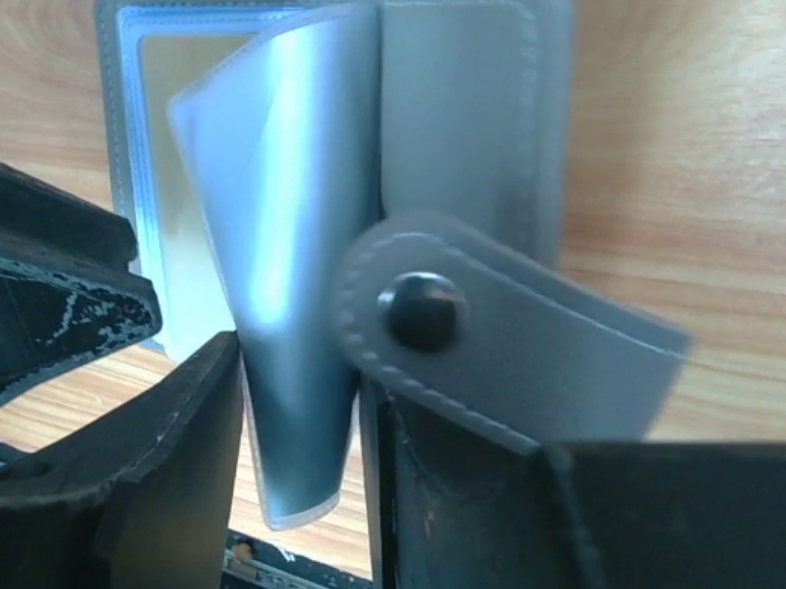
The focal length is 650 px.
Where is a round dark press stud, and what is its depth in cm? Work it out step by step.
Pixel: (423, 300)
Opposite edges: (379, 300), (460, 321)
Size in the image = sqrt((460 - 379)**2 + (321 - 300)**2) = 84 px
Real size ~ 1.3 cm
Distance = focal length * real size / size in the image = 650 * 1.3 / 84 = 10.1 cm
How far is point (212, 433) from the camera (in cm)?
11.0
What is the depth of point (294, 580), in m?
0.23
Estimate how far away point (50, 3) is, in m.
0.18
